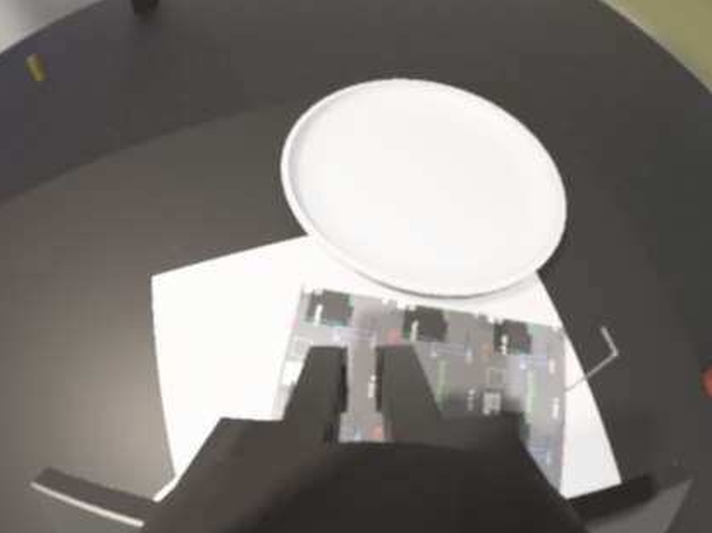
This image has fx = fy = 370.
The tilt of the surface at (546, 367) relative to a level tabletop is 0 degrees.
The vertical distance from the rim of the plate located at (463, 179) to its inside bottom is 2.2 cm.
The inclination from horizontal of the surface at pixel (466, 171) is 0 degrees.
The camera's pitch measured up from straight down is 29 degrees.
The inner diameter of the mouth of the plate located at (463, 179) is 24.8 cm.
